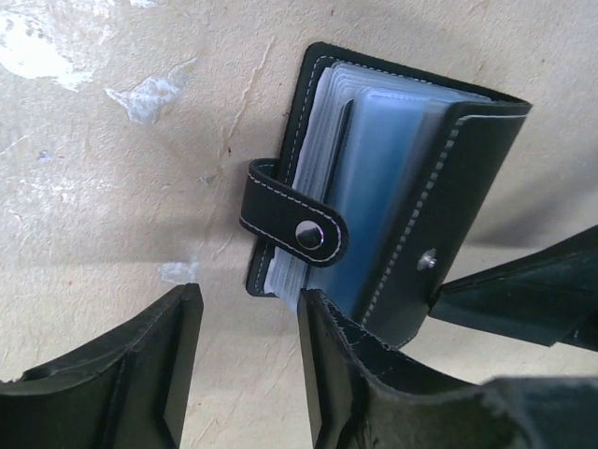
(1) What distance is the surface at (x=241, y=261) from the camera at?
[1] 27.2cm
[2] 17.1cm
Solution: 2
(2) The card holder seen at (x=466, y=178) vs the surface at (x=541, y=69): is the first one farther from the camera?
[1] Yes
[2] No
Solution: 2
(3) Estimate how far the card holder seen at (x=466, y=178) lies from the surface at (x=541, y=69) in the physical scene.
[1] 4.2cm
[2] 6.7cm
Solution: 2
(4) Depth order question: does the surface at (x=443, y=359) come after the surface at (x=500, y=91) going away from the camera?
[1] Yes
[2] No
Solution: 1
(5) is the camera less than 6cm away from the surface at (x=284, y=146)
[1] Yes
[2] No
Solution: 2
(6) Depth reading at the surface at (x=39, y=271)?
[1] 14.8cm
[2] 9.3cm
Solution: 1
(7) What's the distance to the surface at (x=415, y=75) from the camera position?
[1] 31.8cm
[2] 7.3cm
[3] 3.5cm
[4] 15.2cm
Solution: 4
